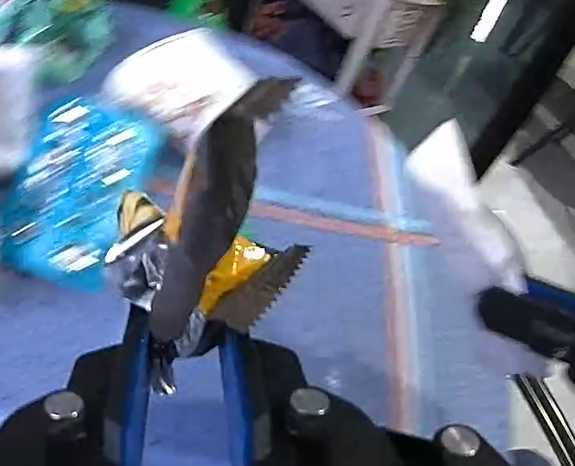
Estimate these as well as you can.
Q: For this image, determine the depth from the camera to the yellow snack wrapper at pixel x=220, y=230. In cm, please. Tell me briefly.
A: Around 8.1 cm.
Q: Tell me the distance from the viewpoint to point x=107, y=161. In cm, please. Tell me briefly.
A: Roughly 25.2 cm from the viewpoint.
